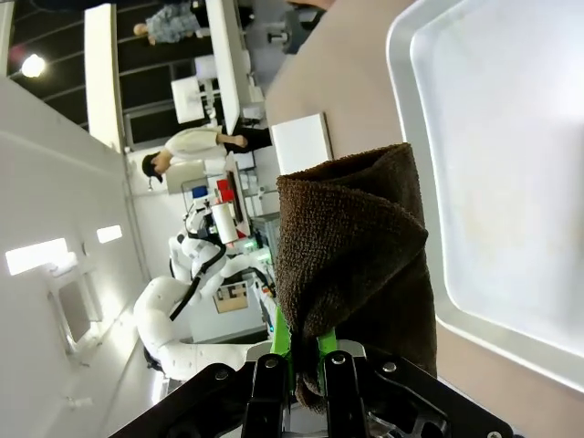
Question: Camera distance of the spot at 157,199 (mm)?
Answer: Around 5210 millimeters.

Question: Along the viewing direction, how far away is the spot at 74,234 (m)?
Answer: Around 2.89 meters.

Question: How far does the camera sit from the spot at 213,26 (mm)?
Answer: Around 1772 millimeters.

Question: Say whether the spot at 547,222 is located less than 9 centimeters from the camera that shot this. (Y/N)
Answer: N.

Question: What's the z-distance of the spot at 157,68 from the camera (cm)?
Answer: Around 484 centimeters.

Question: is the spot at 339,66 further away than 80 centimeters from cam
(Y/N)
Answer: N.

